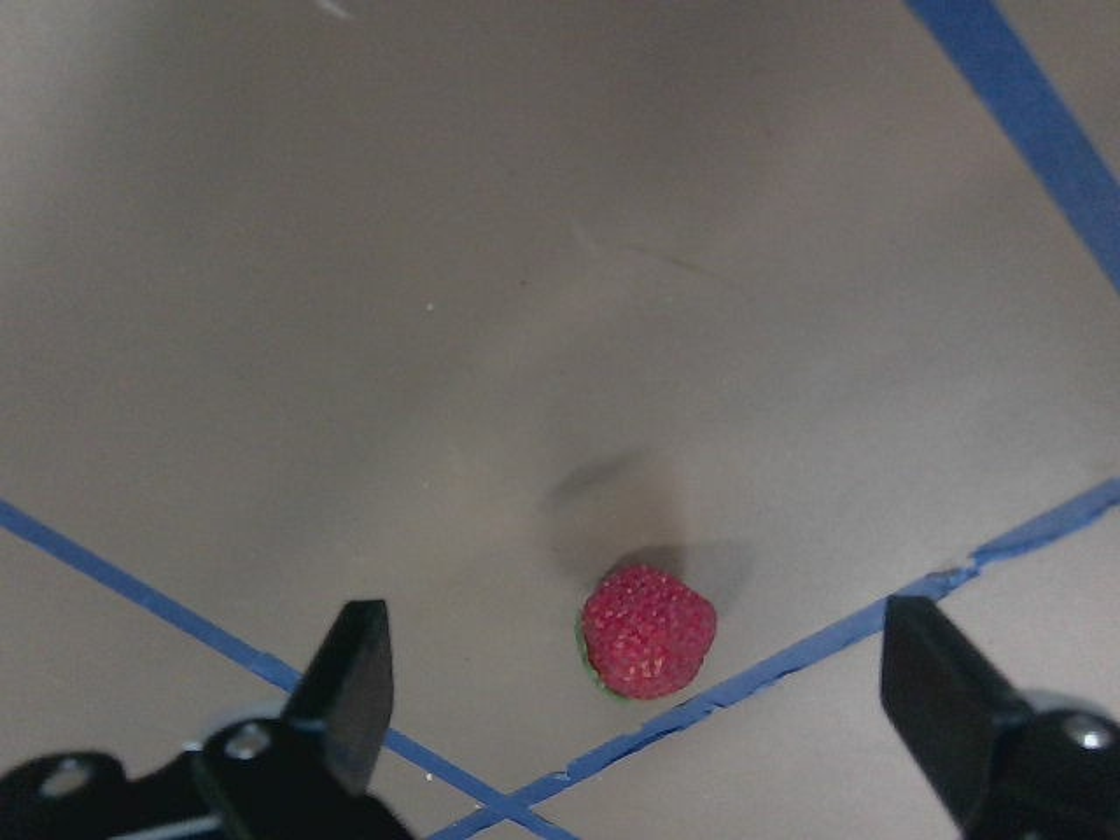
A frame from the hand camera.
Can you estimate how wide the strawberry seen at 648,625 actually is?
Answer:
The strawberry seen at 648,625: about 3.1 cm.
